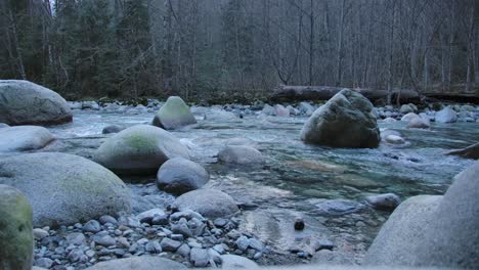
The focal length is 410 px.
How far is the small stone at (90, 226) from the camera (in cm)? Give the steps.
Opposite edges: (82, 227), (101, 227)
Physical size ~ 14.3 cm
Size in pixels = 101 - 82 = 19 px
Distance from the camera = focal length * physical size / size in pixels = 410 * 14.3 / 19 = 308.6 cm
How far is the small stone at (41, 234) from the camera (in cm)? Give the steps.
Opposite edges: (33, 234), (49, 234)
Physical size ~ 11.2 cm
Size in pixels = 49 - 33 = 16 px
Distance from the camera = focal length * physical size / size in pixels = 410 * 11.2 / 16 = 287.0 cm
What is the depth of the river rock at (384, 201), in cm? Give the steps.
Opposite edges: (366, 201), (400, 201)
Physical size ~ 31.6 cm
Size in pixels = 400 - 366 = 34 px
Distance from the camera = focal length * physical size / size in pixels = 410 * 31.6 / 34 = 381.1 cm
